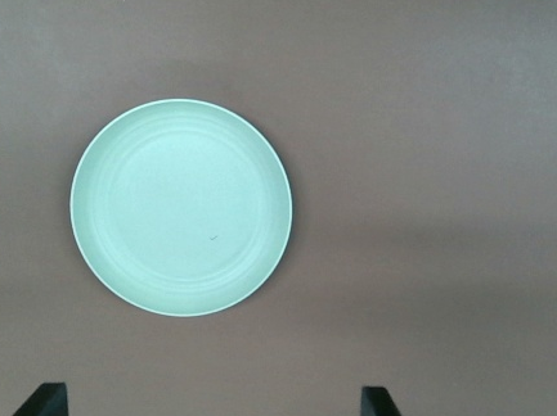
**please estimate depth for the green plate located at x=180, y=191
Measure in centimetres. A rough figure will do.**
around 53 cm

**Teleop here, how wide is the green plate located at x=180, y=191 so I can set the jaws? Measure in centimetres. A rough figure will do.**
around 23 cm

